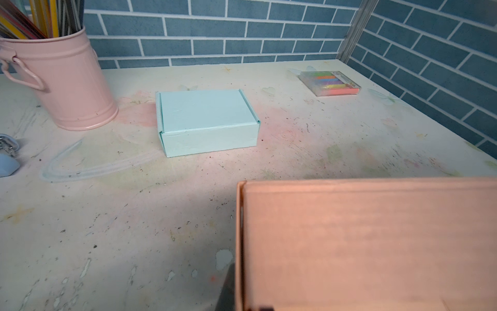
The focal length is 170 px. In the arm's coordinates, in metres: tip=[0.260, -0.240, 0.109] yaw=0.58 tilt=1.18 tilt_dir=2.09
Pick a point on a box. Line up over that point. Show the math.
Box: pixel (206, 121)
Going straight down, the gripper lands at: (240, 271)
Offset right in the picture ≈ -0.042 m
Offset up in the picture ≈ 0.204 m
Picture right, in the arm's axes = (cos(yaw), sin(yaw)) = (cos(0.58), sin(0.58)) = (0.836, 0.548)
Picture up, in the arm's axes = (-sin(yaw), cos(yaw)) = (-0.548, 0.836)
Move = offset right × picture right + offset up × picture up = -0.042 × (0.836, 0.548) + 0.204 × (-0.548, 0.836) = (-0.147, 0.148) m
Goal = tip + move = (0.260, -0.240) + (-0.147, 0.148) = (0.113, -0.092) m
Length of the move = √((-0.147)² + 0.148²) = 0.209 m
Lined up before moving (within 0.02 m)? 0.209 ≥ 0.02, so no
